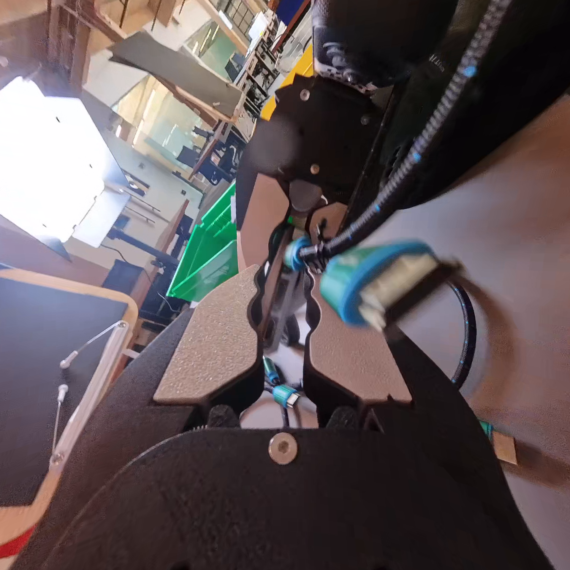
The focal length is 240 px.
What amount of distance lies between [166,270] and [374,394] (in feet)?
7.95

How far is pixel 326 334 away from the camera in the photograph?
83 mm

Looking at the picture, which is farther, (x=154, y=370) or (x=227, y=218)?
(x=227, y=218)

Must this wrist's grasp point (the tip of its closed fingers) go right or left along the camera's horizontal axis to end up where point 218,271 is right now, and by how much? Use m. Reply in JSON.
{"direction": "left", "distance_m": 0.117}

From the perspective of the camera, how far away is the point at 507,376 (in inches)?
5.82

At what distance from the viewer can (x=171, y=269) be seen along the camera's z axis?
226.2 centimetres

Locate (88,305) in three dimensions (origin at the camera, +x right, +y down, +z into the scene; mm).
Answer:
(-352, 36, 429)

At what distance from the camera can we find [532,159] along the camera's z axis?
190 mm

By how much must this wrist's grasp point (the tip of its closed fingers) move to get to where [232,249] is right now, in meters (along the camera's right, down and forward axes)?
(-0.078, -0.044, 0.210)

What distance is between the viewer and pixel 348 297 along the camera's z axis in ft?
0.23

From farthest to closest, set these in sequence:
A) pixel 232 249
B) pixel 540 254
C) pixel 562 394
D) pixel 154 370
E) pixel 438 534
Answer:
pixel 232 249, pixel 540 254, pixel 562 394, pixel 154 370, pixel 438 534

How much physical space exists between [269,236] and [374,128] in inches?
3.68

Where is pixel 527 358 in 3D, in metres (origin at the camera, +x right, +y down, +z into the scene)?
(0.147, 0.044, 0.145)

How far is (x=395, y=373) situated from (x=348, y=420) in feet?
0.07

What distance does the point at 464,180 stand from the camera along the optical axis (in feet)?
0.74

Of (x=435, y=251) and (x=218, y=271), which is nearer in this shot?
(x=435, y=251)

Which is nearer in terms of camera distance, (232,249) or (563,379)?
(563,379)

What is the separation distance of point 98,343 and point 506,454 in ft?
1.66

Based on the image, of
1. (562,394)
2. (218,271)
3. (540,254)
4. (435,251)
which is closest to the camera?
(562,394)

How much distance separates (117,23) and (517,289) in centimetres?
711.0

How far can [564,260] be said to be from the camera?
15.1 centimetres

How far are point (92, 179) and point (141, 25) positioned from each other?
6.76m

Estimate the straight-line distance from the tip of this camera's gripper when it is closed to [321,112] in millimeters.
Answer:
100

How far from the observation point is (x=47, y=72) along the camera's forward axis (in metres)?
4.24

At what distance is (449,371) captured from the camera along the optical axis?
6.73 inches

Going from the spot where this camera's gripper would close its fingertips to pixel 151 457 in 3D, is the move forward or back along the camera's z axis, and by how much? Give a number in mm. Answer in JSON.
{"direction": "back", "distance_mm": 96}

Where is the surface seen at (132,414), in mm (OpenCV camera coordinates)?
(-38, 32, 59)
